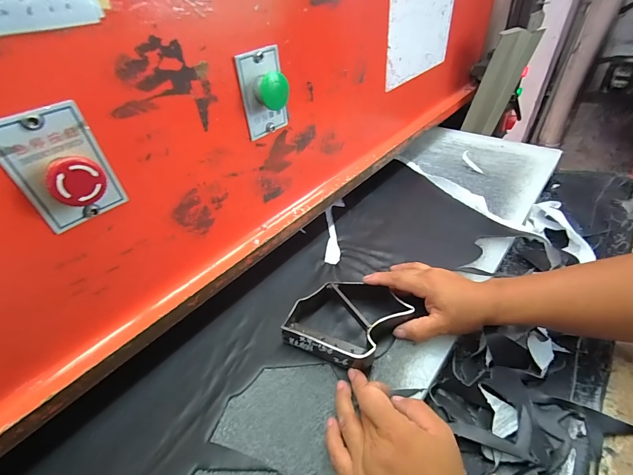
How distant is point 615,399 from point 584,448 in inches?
2.96

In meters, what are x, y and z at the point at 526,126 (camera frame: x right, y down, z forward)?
(1.134, -0.602, 1.716)

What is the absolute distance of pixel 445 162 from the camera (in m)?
0.70

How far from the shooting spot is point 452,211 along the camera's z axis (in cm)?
56.6

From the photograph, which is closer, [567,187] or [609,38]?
[567,187]

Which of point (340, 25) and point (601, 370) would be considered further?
point (340, 25)

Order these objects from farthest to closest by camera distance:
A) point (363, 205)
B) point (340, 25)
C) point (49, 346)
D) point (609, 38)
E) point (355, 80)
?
point (609, 38) > point (363, 205) > point (355, 80) > point (340, 25) > point (49, 346)

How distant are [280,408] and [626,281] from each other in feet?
1.21

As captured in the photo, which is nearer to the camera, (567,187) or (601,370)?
(601,370)

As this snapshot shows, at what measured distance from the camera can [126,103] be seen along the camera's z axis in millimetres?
264

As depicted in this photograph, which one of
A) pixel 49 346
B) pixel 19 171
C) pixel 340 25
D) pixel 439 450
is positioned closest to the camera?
pixel 19 171

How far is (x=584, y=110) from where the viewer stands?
1.58 m

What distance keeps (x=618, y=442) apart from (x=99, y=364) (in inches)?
20.00

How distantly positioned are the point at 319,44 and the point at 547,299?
40.1 cm

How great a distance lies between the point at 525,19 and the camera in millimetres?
880

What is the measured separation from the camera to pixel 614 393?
33.6 cm

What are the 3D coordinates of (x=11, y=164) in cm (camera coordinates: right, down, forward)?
(-21.4, -5.1, 22.2)

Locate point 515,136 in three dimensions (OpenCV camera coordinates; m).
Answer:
(1.124, -0.572, 1.791)

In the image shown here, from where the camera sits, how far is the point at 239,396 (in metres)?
0.34

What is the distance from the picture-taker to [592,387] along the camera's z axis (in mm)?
338

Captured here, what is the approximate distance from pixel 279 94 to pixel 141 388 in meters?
0.36

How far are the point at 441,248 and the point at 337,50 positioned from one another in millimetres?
328

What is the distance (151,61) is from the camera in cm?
26.6
